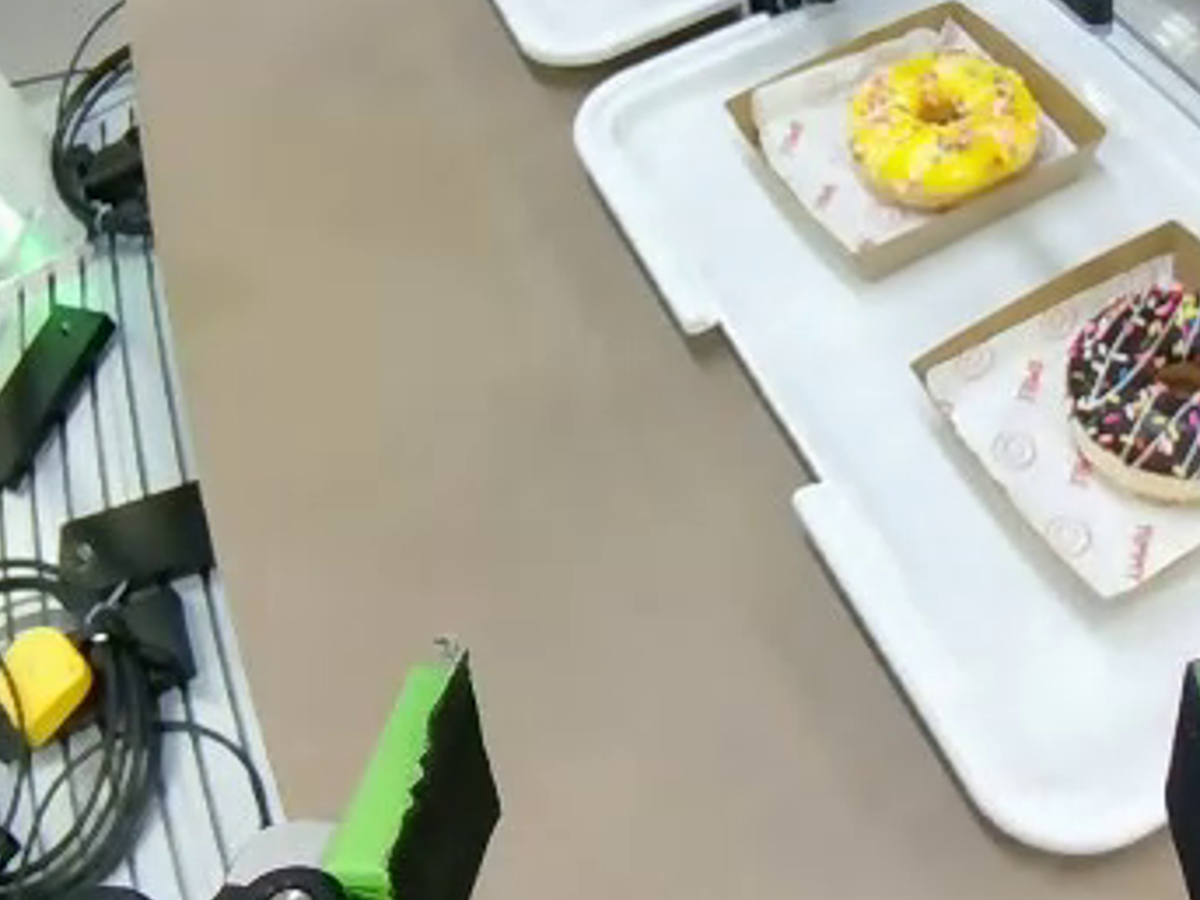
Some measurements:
Would you mind estimating how wide the yellow donut at <946, 127> is (millimetres)? No need to be exact.
=> Roughly 89 millimeters.
Would you mind estimating how wide the cardboard tray at <883, 257> is (millimetres)? No need to be exact.
=> Roughly 149 millimeters.
What's the camera's distance to the sprinkled donut at <1177, 372> (millimetres)? No need to be exact.
=> Roughly 503 millimeters.
I'd like the distance from the camera to the yellow donut at <946, 127>. Answer in millimetres. No need to be exact.
=> Roughly 601 millimeters.
